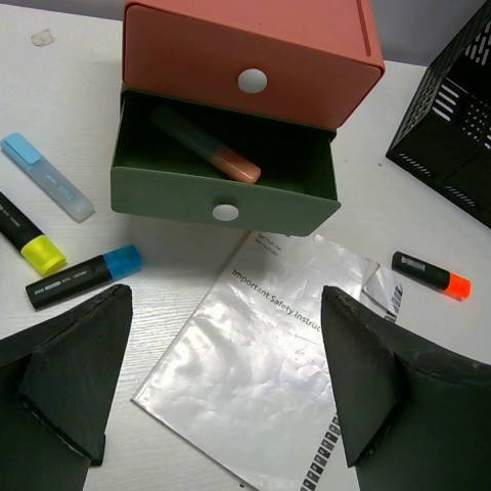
Q1. Suppose you stand behind the camera facing the same way. Which shoulder, right or left, is the yellow-capped highlighter @ (x=13, y=224) closer to?
A1. left

Q2. If someone pokes the left side of the blue-tipped highlighter @ (x=106, y=268) from the camera's perspective, does it slide farther or closer with respect to the yellow-capped highlighter @ (x=13, y=224)?
A2. farther

Q3. Which side of the image centre has room free of the blue-tipped highlighter @ (x=106, y=268), right or left?
A3. right

